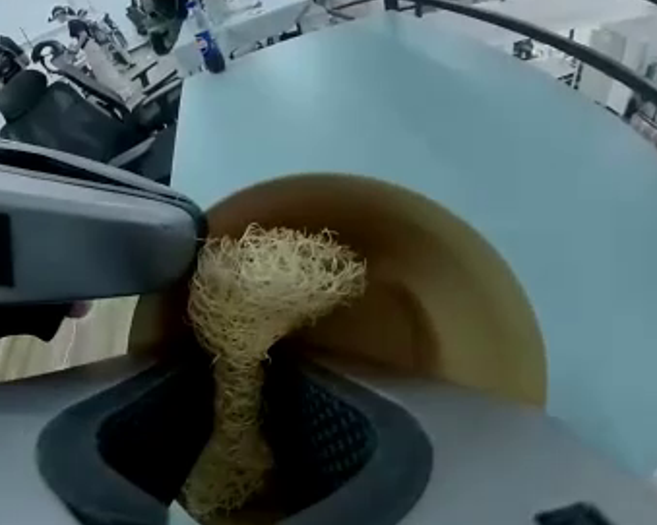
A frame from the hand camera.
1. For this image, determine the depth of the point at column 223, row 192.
Roughly 447 mm
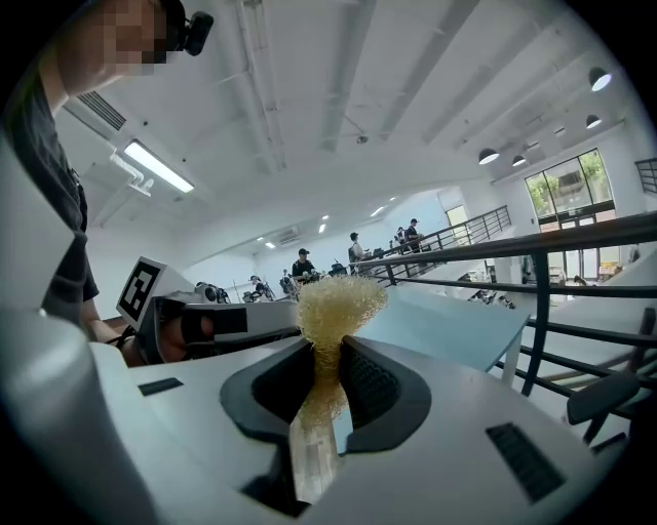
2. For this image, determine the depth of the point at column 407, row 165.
Roughly 3483 mm
